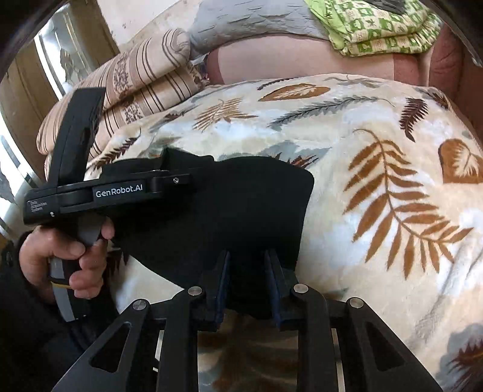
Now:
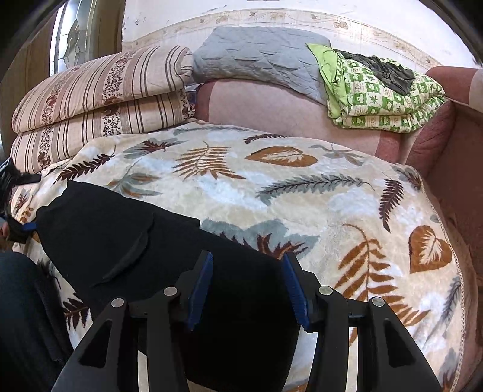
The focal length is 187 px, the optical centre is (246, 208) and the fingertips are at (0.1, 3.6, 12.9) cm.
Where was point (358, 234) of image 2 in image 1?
[368, 135]
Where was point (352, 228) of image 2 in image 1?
[361, 131]
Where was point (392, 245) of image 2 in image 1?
[418, 153]
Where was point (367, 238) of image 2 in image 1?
[380, 139]
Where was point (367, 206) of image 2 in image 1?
[380, 114]
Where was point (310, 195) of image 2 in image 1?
[322, 116]
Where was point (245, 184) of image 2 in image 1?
[258, 120]
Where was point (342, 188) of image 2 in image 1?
[355, 104]
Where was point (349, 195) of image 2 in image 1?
[361, 108]
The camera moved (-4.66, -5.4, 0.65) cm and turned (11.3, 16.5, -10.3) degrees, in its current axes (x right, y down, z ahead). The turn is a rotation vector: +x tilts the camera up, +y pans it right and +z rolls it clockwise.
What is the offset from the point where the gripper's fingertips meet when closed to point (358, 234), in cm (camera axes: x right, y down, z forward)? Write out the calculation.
In image 1: (368, 135)
Lens distortion: too large to triangulate
Depth ≈ 19.5 cm
Right of the camera ≈ 13.6 cm
Down from the camera ≈ 3.1 cm
Offset = (right, down, depth) − fingertips = (13.6, 3.1, 19.5) − (0.1, 3.6, 12.9) = (13.5, -0.5, 6.6) cm
Would closing now pinch that exact spot? no
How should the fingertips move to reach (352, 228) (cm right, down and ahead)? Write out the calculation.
In image 1: (361, 131)
Lens distortion: too large to triangulate
Depth ≈ 20.4 cm
Right of the camera ≈ 13.3 cm
Down from the camera ≈ 2.5 cm
Offset = (right, down, depth) − fingertips = (13.3, 2.5, 20.4) − (0.1, 3.6, 12.9) = (13.2, -1.1, 7.5) cm
Would closing now pinch that exact spot? no
